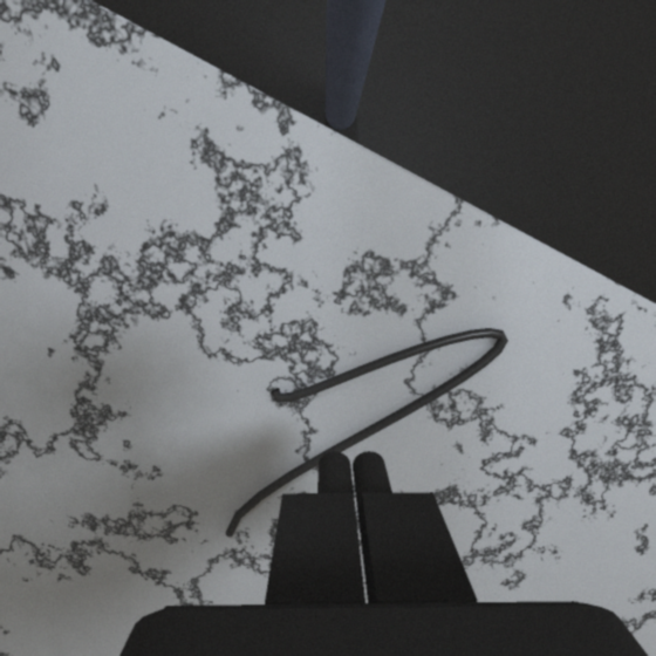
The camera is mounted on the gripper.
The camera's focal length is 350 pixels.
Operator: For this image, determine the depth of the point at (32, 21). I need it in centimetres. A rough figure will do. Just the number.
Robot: 18
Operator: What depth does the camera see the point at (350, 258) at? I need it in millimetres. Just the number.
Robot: 210
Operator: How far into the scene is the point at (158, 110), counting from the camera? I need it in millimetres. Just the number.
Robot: 189
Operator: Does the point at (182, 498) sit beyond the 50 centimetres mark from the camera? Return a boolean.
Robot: false
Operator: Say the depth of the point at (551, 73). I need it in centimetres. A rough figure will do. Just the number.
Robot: 101
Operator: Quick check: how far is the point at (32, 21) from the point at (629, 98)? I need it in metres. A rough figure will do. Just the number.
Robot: 1.43
